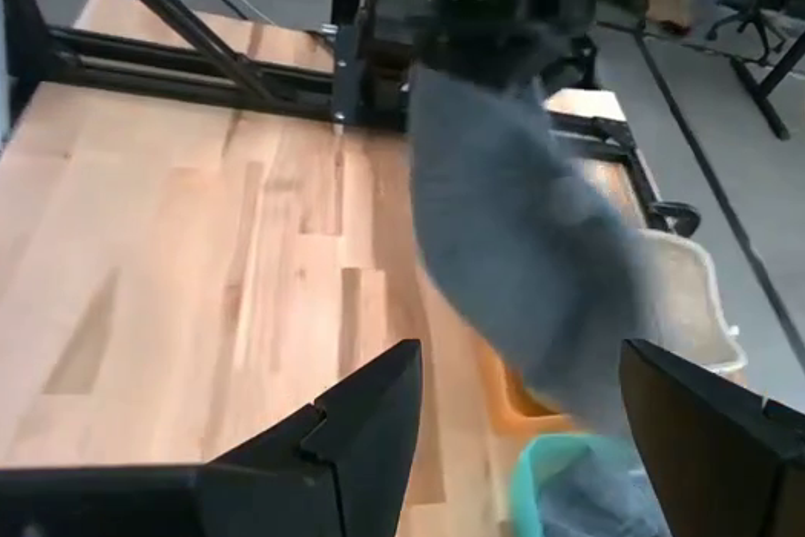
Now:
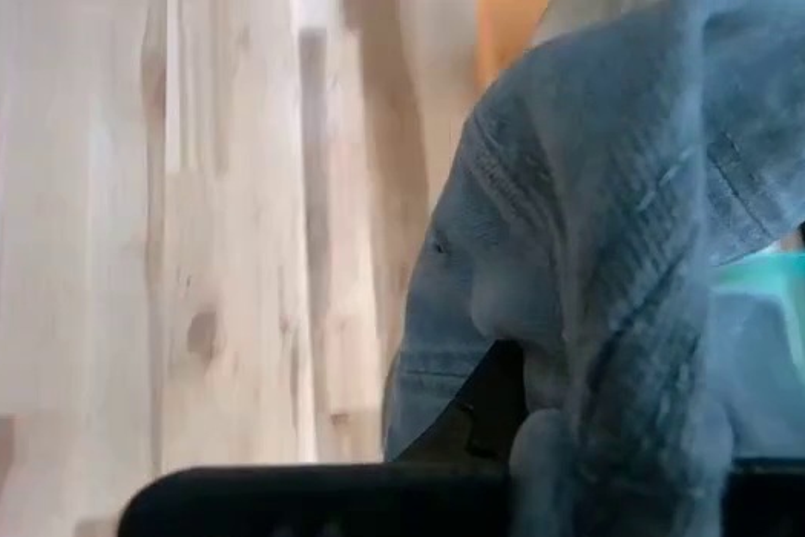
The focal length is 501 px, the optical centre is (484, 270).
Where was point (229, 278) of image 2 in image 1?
hidden
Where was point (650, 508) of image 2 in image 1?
on the gripper
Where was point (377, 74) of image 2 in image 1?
[397, 299]
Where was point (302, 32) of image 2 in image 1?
[344, 270]
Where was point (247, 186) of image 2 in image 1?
[293, 380]
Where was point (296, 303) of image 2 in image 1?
hidden
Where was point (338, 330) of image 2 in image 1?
hidden
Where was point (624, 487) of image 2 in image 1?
on the gripper
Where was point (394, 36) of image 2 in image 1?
[410, 272]
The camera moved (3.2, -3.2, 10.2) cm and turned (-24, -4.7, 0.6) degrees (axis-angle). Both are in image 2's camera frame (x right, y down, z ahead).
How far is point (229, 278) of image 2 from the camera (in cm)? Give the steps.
Match in image 1: hidden, so can't triangulate
Estimated depth ≈ 31.8 cm
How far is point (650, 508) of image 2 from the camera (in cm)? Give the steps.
Match in image 1: it moves with the camera, so can't triangulate
Estimated depth ≈ 4.8 cm
